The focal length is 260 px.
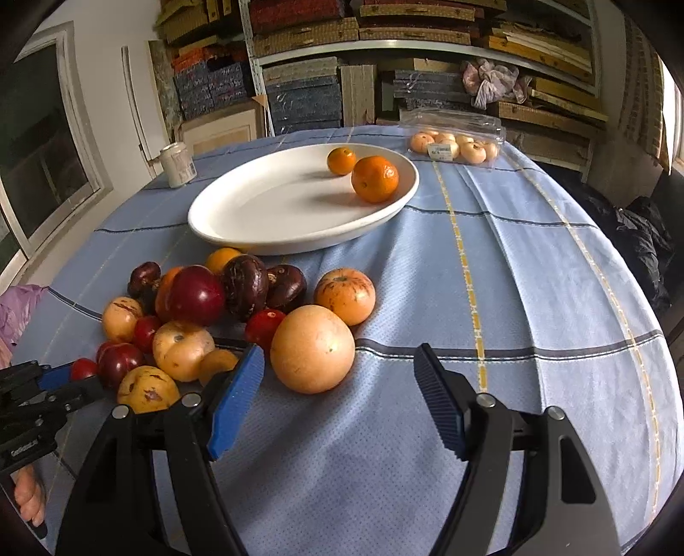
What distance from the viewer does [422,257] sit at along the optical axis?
0.21m

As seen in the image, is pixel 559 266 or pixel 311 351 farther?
pixel 559 266

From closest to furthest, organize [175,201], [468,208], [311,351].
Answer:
[311,351] → [468,208] → [175,201]

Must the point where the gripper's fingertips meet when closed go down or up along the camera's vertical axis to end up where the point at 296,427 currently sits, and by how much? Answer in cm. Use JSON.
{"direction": "down", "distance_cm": 4.2}

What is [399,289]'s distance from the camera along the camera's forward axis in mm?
186

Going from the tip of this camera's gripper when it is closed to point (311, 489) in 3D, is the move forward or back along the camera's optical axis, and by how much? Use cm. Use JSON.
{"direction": "back", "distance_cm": 2.9}

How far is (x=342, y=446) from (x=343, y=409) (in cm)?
2.1

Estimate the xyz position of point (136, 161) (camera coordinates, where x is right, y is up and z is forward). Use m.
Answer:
(-1.163, 0.689, 1.057)

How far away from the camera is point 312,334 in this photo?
129mm

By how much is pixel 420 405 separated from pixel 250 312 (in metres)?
0.11

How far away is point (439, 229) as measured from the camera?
0.23 m

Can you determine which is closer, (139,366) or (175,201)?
(139,366)

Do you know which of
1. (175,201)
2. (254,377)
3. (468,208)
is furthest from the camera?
(175,201)

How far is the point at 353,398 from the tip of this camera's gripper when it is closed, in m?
0.03

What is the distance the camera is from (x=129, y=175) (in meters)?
1.04

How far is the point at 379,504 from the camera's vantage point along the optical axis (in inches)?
3.62

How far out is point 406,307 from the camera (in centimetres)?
17.6

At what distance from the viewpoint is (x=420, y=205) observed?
0.892ft

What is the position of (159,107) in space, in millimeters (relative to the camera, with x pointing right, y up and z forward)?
(-1103, 1070, 1063)

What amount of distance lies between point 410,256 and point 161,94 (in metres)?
1.82

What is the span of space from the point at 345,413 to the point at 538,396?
0.12 meters

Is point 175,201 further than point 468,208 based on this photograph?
Yes

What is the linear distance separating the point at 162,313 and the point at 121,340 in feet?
0.21

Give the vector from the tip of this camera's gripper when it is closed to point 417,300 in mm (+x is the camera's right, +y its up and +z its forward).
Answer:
(55, 24, 51)

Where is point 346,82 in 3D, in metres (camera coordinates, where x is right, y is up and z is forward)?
(0.042, 1.003, 1.044)

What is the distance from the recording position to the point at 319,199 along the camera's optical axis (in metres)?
0.29

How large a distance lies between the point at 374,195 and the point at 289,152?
19.4 centimetres
